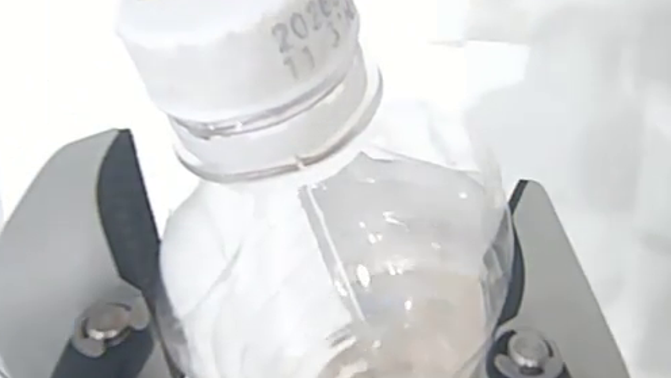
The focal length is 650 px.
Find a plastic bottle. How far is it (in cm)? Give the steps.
Position in the image: (334, 260)
Edges: (162, 283), (511, 234)
Size in pixels = √((511 − 162)² + (283 − 234)²) = 352 px
Physical size ≈ 6.1 cm
Distance = focal length × physical size / size in pixels = 650 × 6.1 / 352 = 11.3 cm
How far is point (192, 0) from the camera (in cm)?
9.4
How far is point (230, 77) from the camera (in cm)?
9.1
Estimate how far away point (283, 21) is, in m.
0.089
